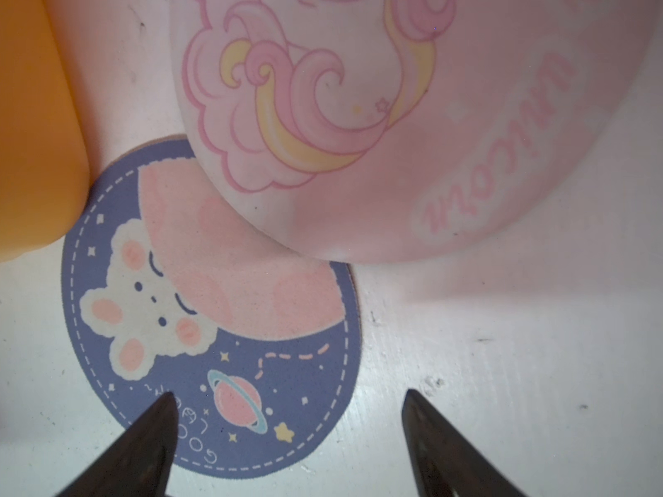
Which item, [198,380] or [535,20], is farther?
[198,380]

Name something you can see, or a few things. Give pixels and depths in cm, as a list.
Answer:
- bunny coaster (209, 366): 14.8 cm
- unicorn coaster (381, 129): 11.9 cm

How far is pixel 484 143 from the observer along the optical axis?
4.58 inches

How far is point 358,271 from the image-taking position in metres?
0.132

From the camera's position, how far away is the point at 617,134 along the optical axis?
0.371 feet

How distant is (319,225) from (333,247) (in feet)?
0.036

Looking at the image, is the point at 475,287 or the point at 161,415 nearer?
the point at 161,415

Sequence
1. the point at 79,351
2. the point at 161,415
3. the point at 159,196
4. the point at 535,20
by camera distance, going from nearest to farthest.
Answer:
1. the point at 161,415
2. the point at 535,20
3. the point at 159,196
4. the point at 79,351

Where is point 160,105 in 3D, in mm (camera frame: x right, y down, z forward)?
(-85, -66, 128)

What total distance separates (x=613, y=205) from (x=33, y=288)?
300 mm

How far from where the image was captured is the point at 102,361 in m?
0.157

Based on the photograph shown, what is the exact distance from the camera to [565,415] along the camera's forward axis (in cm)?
13.2

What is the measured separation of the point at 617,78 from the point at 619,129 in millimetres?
16

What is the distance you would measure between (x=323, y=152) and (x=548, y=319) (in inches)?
4.42

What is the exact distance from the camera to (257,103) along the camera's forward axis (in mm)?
121

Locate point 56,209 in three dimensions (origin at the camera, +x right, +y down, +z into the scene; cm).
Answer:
(-13.1, -1.7, 11.5)

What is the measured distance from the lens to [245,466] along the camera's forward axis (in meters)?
0.157

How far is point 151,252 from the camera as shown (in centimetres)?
14.1
